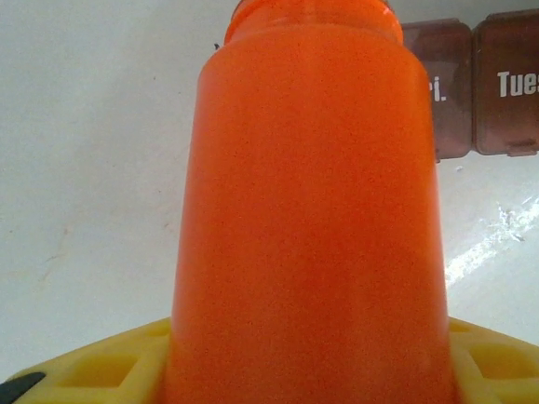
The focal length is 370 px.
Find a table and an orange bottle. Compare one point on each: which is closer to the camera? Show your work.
Table: pixel (520, 216), depth: about 13.3 cm
Orange bottle: pixel (307, 232), depth: about 5.9 cm
Depths: 5.9 < 13.3
Answer: orange bottle
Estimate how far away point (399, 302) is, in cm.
6.0
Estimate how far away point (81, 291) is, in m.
0.151
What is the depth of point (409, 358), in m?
0.059
